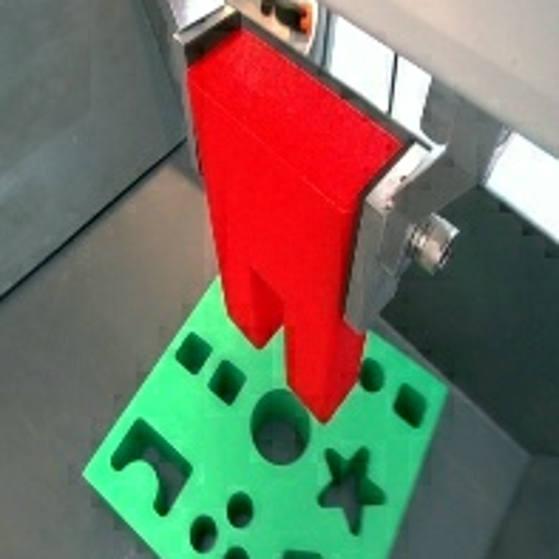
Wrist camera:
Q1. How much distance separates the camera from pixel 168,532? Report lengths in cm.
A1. ~33.4 centimeters

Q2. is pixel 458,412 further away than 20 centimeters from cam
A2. yes

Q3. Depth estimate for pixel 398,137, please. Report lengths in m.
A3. ~0.116 meters

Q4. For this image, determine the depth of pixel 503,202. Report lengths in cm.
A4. ~36.8 centimeters

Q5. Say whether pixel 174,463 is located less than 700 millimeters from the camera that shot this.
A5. yes

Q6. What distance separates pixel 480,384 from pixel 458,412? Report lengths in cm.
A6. ~3.1 centimeters

